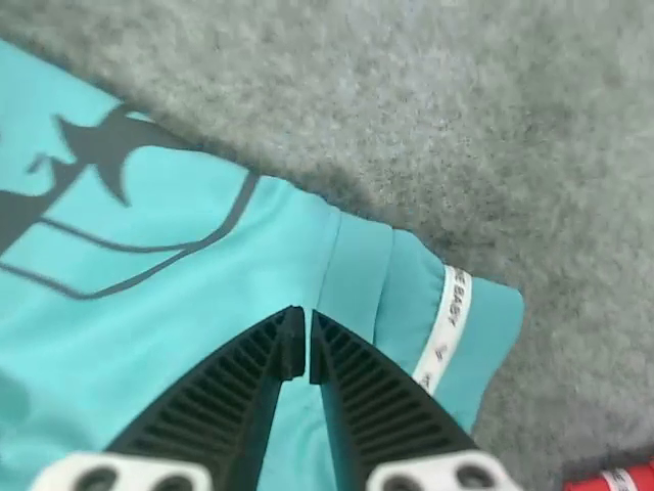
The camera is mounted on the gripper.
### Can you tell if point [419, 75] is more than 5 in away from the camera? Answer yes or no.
Yes

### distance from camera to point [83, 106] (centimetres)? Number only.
15.2

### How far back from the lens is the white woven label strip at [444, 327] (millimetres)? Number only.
166

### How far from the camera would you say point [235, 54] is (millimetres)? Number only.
165

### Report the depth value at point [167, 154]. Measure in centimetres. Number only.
15.1

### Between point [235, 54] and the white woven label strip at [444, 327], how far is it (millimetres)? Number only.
123

